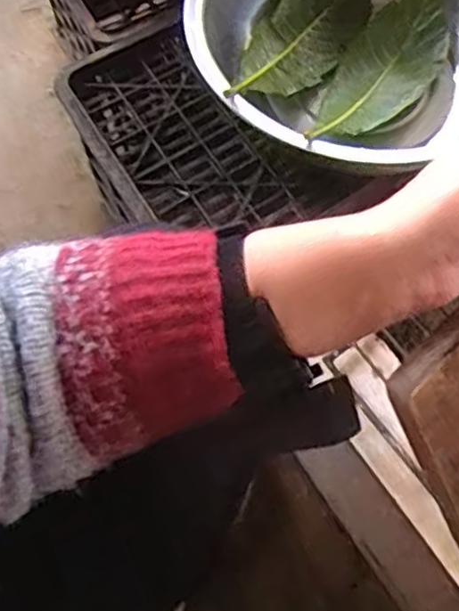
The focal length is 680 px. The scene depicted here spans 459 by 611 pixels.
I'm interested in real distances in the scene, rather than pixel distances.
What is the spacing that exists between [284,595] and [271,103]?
1.771 ft

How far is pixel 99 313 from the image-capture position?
0.33m

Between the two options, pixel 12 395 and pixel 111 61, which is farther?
pixel 111 61

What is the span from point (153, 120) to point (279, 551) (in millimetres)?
504

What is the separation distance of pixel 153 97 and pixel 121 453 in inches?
19.73

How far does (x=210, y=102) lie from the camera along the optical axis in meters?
0.75

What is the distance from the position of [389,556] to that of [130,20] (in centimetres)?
68.5

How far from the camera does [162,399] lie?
0.34 metres

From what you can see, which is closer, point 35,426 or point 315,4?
point 35,426

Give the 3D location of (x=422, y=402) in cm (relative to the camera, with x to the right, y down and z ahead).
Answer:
(8.6, 4.1, 31.4)

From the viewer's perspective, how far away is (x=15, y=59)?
42.58 inches

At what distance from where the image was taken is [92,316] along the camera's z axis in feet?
1.08

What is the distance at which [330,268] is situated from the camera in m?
0.31

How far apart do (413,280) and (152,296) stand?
0.399ft

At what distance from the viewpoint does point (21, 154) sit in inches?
39.00

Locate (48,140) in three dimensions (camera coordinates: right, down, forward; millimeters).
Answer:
(-268, -247, 1004)

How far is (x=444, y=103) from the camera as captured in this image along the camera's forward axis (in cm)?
72.5

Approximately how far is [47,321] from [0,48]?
2.789 ft

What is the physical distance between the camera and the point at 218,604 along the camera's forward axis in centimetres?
83.6

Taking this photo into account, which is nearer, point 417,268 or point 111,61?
point 417,268

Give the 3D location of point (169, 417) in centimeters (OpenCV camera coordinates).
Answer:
(-2.7, 4.9, 34.9)
